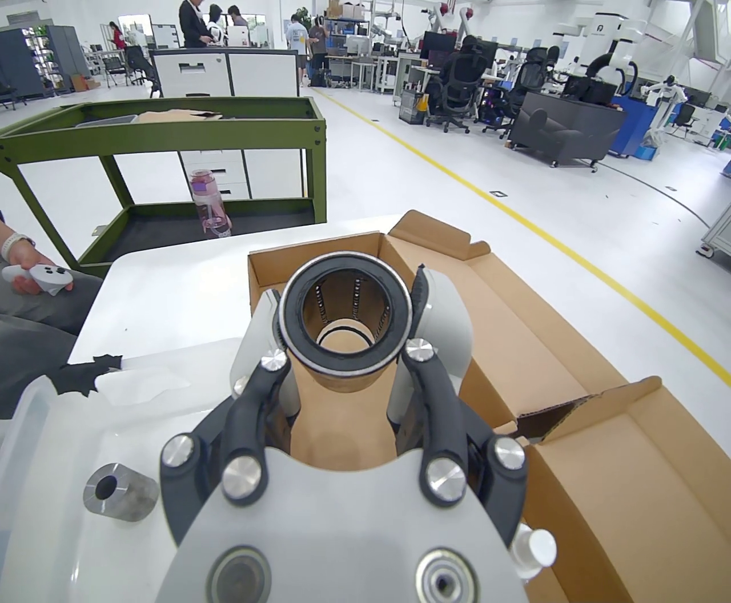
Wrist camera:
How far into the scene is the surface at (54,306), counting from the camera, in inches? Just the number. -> 20.3
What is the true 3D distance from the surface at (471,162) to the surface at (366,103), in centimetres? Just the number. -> 313.9
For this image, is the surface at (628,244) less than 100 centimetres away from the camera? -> no
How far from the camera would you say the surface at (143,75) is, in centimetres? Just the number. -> 492.1
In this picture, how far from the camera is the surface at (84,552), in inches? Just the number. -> 8.1
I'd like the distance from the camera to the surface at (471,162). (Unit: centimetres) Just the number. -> 285.4
